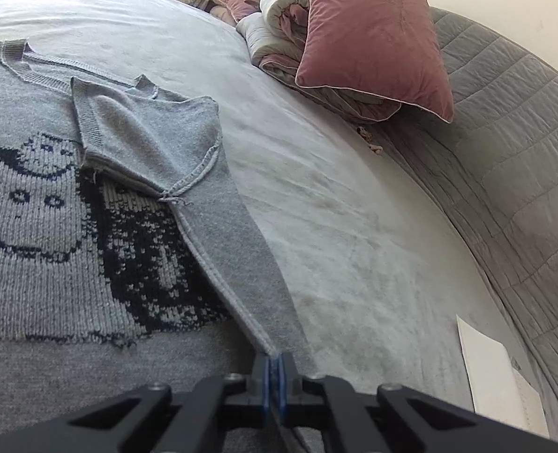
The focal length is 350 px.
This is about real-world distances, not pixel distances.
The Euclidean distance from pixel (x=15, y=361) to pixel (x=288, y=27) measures 97.0 centimetres.
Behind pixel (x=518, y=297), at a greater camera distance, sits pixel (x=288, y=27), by 18.3 centimetres.
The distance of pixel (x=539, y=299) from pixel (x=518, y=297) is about 5.4 centimetres.
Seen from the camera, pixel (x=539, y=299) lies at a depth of 63.1 centimetres.
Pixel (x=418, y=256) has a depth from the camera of 53.5 centimetres.
